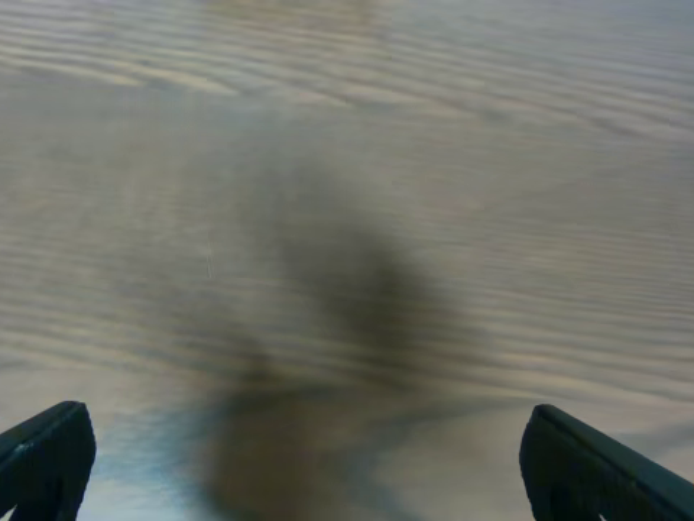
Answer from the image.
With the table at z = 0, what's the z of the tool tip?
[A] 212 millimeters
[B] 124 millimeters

B

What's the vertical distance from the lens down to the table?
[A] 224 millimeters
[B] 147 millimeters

A

